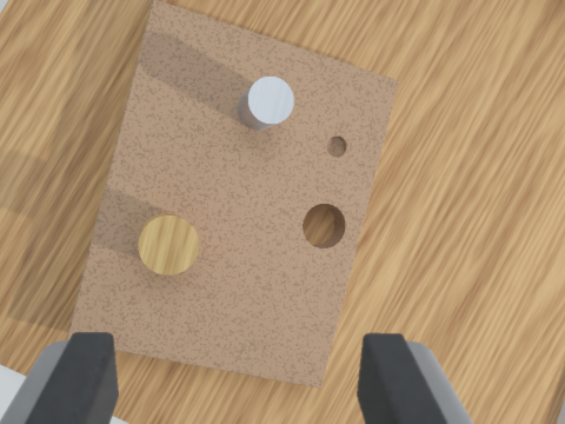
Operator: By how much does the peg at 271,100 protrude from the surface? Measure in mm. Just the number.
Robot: 19
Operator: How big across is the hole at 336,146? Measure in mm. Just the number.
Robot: 8
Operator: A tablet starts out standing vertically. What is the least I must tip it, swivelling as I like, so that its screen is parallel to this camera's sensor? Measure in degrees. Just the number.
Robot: 74
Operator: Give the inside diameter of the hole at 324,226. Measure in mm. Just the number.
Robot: 16
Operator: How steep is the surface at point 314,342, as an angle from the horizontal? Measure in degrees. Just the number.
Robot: 0
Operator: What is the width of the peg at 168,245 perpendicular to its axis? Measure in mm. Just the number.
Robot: 18
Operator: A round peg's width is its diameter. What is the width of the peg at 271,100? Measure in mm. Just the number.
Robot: 15
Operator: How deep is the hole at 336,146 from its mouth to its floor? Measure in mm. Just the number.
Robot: 3
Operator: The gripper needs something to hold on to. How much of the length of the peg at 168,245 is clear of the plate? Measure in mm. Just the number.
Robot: 16
